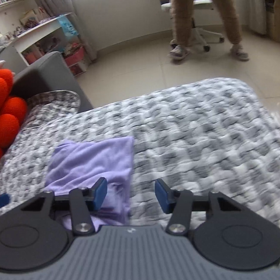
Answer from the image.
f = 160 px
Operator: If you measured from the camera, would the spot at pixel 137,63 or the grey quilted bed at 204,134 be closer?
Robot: The grey quilted bed at 204,134.
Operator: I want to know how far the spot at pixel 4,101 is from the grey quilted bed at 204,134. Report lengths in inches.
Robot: About 24.1 in.
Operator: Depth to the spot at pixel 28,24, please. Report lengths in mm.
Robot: About 959 mm.
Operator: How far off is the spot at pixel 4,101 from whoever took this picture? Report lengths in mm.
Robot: About 403 mm.
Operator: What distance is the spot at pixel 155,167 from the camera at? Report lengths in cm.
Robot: About 19.7 cm.
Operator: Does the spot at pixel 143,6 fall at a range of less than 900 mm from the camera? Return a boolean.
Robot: False
